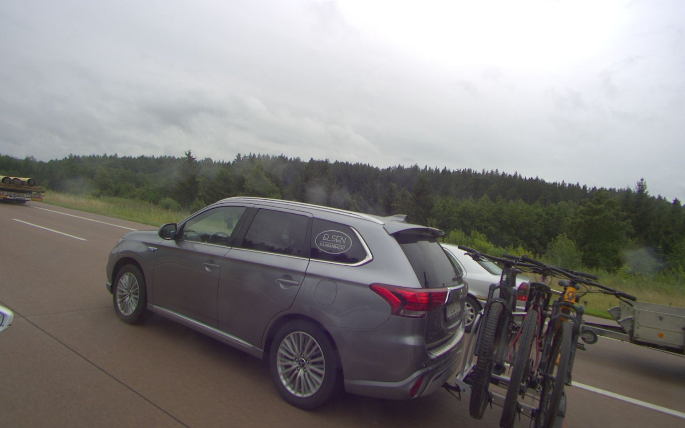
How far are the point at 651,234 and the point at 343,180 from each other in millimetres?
47501

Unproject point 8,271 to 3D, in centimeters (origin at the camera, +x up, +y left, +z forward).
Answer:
(-78, 571, 599)

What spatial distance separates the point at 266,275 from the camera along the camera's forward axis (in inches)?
121

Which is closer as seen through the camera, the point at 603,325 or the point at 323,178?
the point at 603,325

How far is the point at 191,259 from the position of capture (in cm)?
365

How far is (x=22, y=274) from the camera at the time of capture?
5.81m

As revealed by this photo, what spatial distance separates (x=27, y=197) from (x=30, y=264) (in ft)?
68.4

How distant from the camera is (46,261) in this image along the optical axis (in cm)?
715

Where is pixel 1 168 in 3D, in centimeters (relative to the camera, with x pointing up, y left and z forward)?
(319, 2042, 2097)

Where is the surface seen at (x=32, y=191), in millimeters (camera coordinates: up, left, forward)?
(1924, 19357, 21871)

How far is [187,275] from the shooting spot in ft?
11.8

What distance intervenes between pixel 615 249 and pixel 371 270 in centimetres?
4058

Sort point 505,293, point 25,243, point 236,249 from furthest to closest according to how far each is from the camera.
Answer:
point 25,243 > point 236,249 > point 505,293

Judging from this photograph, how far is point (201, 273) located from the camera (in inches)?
140

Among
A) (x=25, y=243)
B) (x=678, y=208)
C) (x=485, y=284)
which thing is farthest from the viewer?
(x=678, y=208)

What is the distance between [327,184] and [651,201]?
50600 millimetres

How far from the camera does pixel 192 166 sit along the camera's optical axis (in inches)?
2869

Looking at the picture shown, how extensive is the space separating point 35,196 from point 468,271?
2850cm

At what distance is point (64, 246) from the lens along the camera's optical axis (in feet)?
30.3

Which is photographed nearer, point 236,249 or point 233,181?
point 236,249

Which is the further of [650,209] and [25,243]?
[650,209]

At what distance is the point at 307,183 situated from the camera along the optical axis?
222 feet

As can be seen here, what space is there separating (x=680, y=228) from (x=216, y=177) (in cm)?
7703
